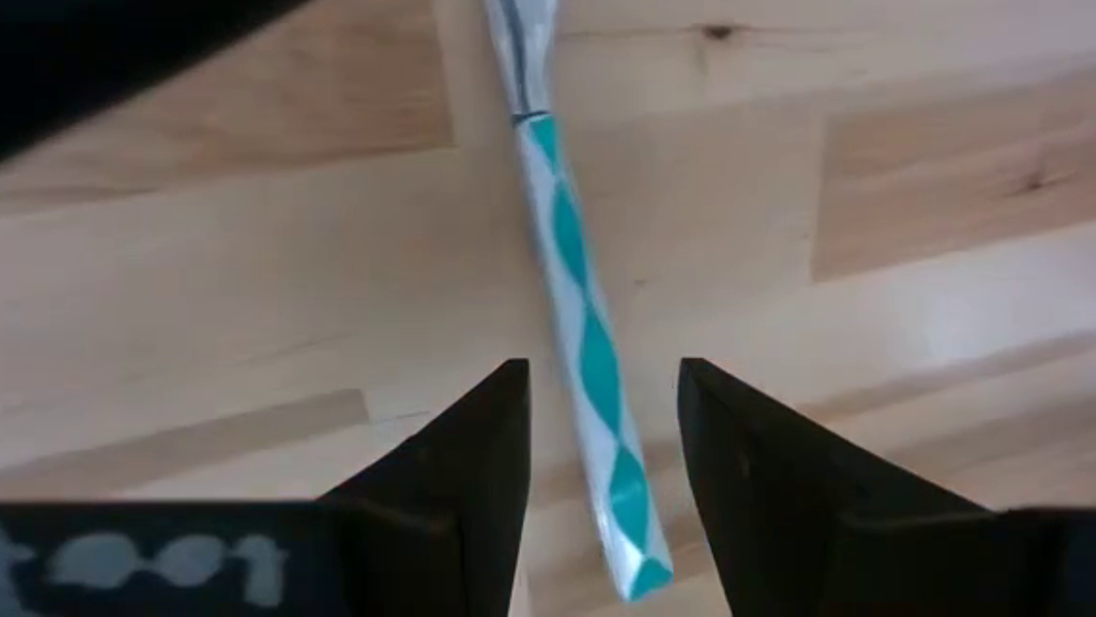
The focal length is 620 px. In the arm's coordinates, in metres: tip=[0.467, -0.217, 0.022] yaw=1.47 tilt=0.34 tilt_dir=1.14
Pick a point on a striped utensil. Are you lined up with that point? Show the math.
Striped utensil: pixel (577, 318)
Spot straight below the gripper: (585, 346)
Gap right in the picture ≈ -0.002 m
Gap up in the picture ≈ 0.006 m
Picture right, in the arm's axes = (cos(yaw), sin(yaw)) = (cos(1.47), sin(1.47)) = (0.101, 0.995)
Picture up, in the arm's axes = (-sin(yaw), cos(yaw)) = (-0.995, 0.101)
Move = gap right · picture right + gap up · picture up = -0.002 · (0.101, 0.995) + 0.006 · (-0.995, 0.101) = (-0.006, -0.001) m
Target = tip + move = (0.467, -0.217) + (-0.006, -0.001) = (0.461, -0.218) m
Distance to move = √((-0.006)² + (-0.001)²) = 0.006 m
Lined up (within 0.02 m)? 0.006 < 0.02, so yes
